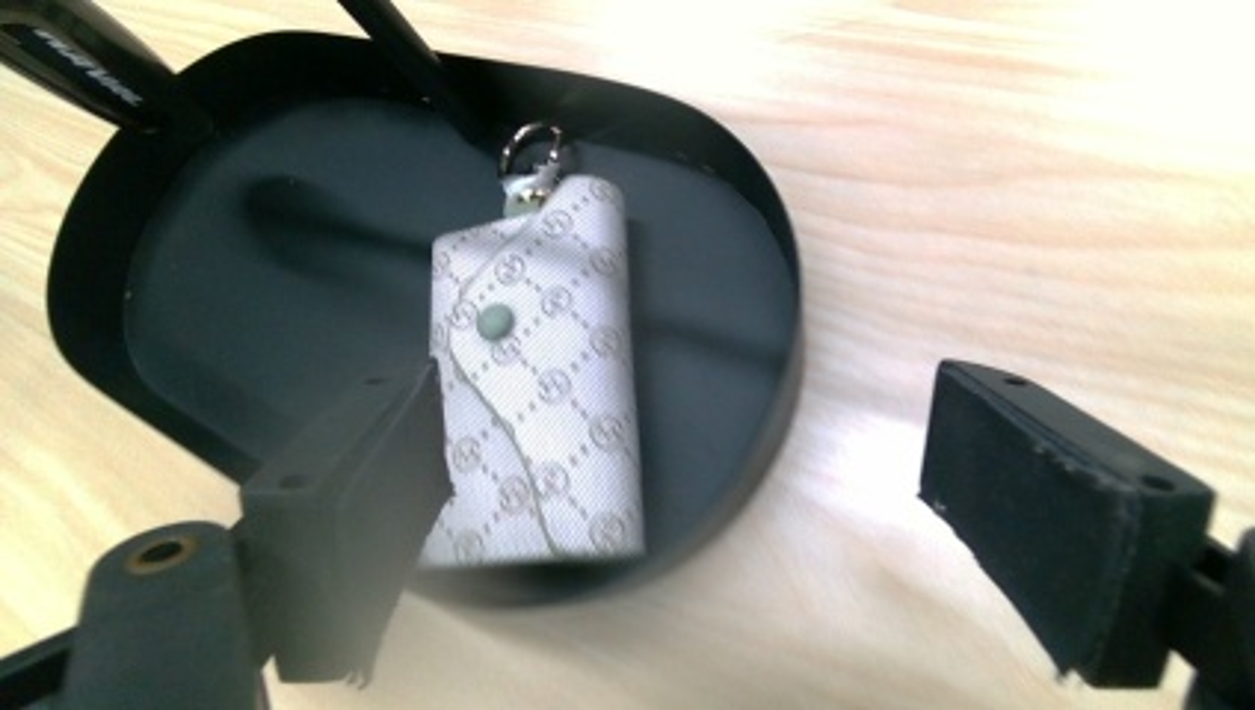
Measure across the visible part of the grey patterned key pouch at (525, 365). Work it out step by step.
Real span ≈ 9.4 cm
Edges: (519, 216), (533, 559)
Span in the image = sqrt((533 - 519)^2 + (559 - 216)^2) = 343 px
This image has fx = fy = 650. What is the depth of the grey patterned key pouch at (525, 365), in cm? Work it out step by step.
Depth = focal length * real span / span in the image = 650 * 9.4 / 343 = 17.8 cm
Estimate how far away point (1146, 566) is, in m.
0.064
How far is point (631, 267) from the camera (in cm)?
19.9
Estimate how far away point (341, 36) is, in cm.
24.2
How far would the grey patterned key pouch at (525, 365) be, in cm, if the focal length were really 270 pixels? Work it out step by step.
Depth = focal length * real span / span in the image = 270 * 9.4 / 343 = 7.4 cm
